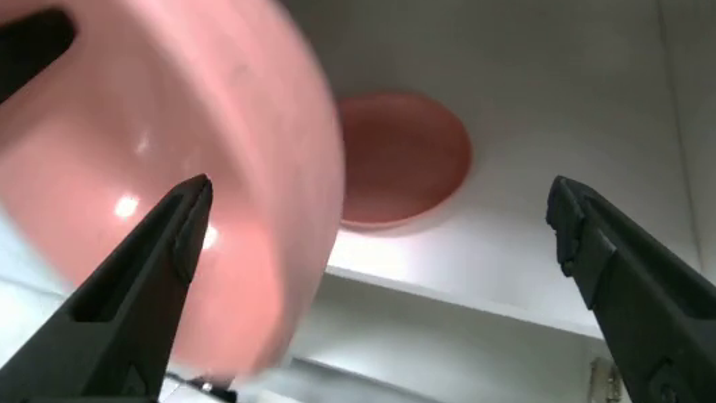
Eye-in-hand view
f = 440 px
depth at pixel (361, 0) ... 54.6 cm
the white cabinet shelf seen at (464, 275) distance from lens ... 32.8 cm
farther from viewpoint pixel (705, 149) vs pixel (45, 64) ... pixel (705, 149)
